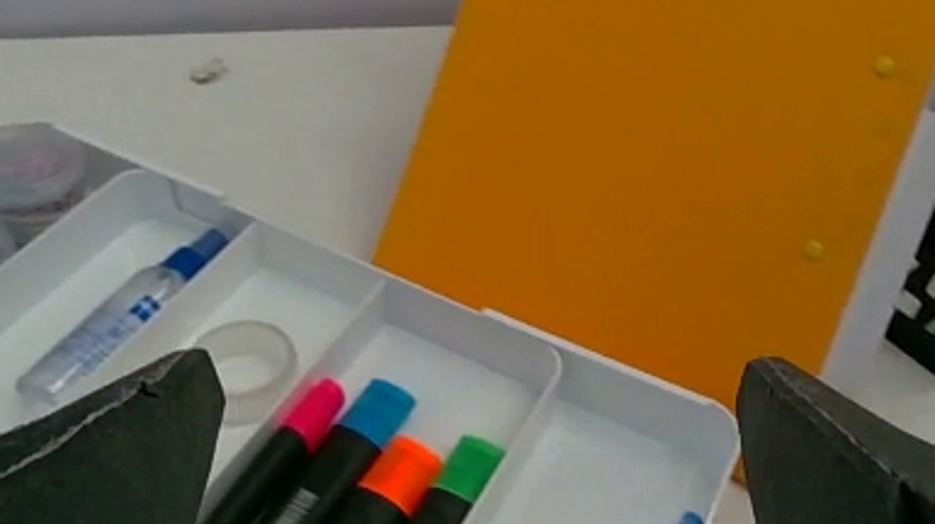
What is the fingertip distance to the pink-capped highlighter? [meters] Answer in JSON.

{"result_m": 0.286}

